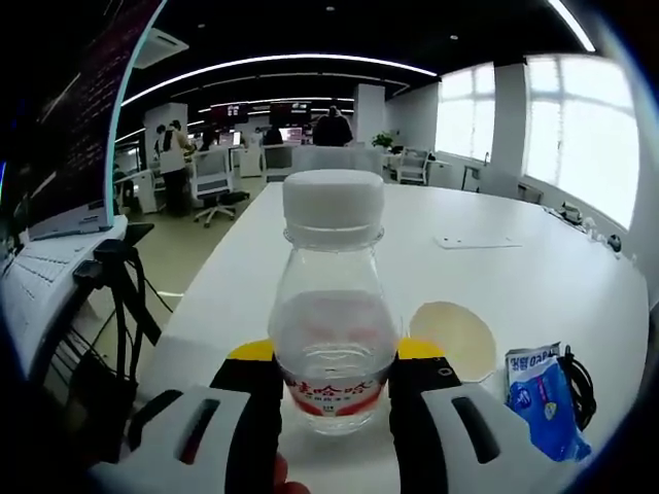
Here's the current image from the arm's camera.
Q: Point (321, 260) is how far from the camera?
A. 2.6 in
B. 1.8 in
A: A. 2.6 in
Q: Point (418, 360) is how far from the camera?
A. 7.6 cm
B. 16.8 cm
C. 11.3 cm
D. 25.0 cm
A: A. 7.6 cm
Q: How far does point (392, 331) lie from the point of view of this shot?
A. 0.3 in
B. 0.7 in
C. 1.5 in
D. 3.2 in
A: D. 3.2 in
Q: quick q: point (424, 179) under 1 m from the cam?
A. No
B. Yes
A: A. No
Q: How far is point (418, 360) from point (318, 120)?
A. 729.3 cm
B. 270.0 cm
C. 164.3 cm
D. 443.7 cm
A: B. 270.0 cm
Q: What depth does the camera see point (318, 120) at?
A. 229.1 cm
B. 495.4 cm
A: A. 229.1 cm
